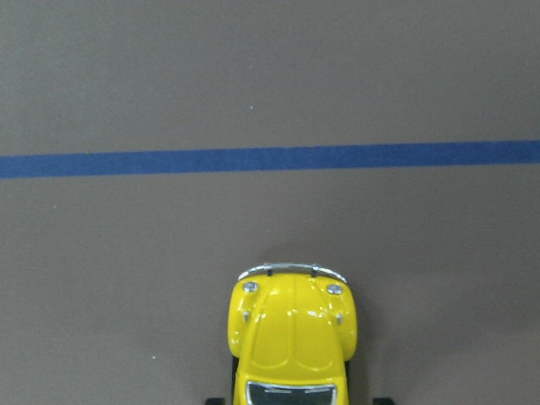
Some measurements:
**Question:** Calculate the distance from the point at <26, 229> to the point at <181, 337>. Give it in centimetres. Format: JSON
**Answer:** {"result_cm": 8.2}

**Question:** Calculate the distance from the point at <29, 50> to the point at <211, 241>. Give it in centimetres. Format: JSON
**Answer:** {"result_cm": 11.9}

**Question:** Calculate the distance from the point at <460, 102> to the point at <299, 288>. Give it in centimetres. Format: JSON
**Answer:** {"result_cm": 10.6}

**Question:** What distance separates the point at <460, 102> from the camera in centimetres? Format: JSON
**Answer:** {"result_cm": 16.9}

**Question:** Which is more close to camera, the point at <26, 229> or the point at <299, 288>? Format: JSON
**Answer:** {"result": "point at <299, 288>"}

**Question:** Report the depth value at the point at <226, 202>. Give it in centimetres. Format: JSON
**Answer:** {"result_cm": 16.8}

